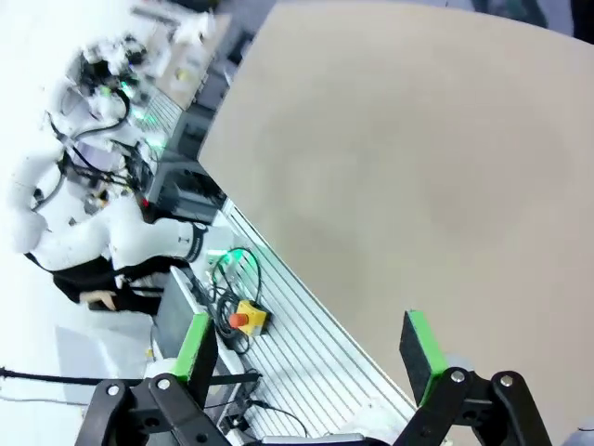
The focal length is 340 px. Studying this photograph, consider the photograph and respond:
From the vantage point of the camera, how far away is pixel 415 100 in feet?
1.714

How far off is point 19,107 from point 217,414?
14.841ft

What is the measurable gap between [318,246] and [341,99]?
0.992 feet

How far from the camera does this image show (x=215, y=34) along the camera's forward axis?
1.687 metres

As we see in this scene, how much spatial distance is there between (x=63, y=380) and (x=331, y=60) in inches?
34.70

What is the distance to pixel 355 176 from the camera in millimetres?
590

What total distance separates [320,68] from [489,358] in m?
0.673

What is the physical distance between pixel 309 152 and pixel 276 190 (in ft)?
0.390

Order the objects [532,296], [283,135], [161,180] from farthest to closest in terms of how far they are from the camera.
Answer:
[161,180] → [283,135] → [532,296]

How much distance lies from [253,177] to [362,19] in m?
0.465

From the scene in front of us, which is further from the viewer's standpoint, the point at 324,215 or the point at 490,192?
the point at 324,215

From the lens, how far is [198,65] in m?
1.732

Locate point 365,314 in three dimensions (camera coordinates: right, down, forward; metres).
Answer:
(0.109, 0.139, 0.526)

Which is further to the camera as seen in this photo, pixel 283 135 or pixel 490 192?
pixel 283 135

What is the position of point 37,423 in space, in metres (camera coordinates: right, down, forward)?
(-1.311, 0.977, 1.104)

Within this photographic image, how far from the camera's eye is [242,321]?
85.4cm

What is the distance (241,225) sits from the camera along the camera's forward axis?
3.500ft

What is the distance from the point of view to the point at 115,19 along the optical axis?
3.479m

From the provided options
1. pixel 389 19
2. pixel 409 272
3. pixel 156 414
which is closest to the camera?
pixel 156 414

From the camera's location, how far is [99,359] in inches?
49.84

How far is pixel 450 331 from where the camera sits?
1.373 ft

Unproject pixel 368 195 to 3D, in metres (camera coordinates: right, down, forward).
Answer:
(0.119, -0.057, 0.565)

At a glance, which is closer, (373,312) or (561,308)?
(561,308)
